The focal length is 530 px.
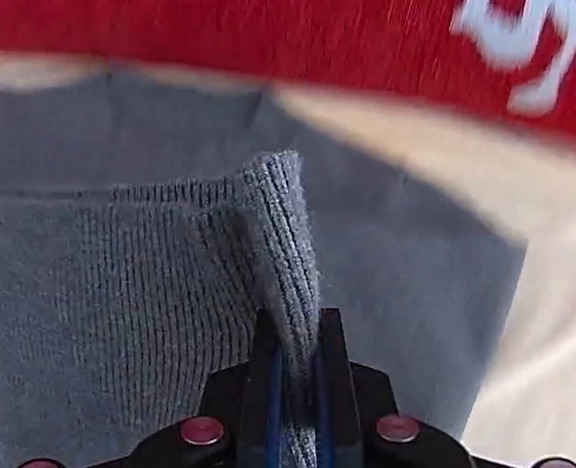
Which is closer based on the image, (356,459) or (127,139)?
(356,459)

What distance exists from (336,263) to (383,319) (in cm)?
4.3

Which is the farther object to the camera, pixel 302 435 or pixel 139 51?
pixel 139 51

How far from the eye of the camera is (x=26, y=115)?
374 millimetres

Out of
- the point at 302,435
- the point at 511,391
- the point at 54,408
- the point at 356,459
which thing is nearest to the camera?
the point at 356,459

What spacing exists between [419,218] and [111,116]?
0.752 feet

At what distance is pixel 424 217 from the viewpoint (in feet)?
1.05

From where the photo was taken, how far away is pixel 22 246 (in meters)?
0.17

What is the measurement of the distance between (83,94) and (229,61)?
4.83 inches

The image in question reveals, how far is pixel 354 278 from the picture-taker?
30.2 cm

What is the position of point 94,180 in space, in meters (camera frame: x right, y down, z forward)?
(-0.133, -0.035, 0.345)

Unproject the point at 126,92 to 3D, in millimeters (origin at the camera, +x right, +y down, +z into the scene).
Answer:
(-122, -104, 374)

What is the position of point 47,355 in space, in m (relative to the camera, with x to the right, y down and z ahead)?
(-0.085, 0.044, 0.171)

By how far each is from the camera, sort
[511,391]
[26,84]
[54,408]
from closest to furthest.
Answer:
[54,408] → [511,391] → [26,84]

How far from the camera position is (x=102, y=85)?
377 millimetres

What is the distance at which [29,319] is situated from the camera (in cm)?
17.3

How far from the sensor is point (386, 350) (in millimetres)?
279

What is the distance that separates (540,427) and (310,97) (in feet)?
0.85

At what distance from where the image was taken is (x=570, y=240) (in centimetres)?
31.5

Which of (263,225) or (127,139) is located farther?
(127,139)

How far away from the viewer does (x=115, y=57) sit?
35.9 cm

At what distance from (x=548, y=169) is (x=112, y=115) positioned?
316 mm

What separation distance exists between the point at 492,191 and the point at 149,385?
0.847ft
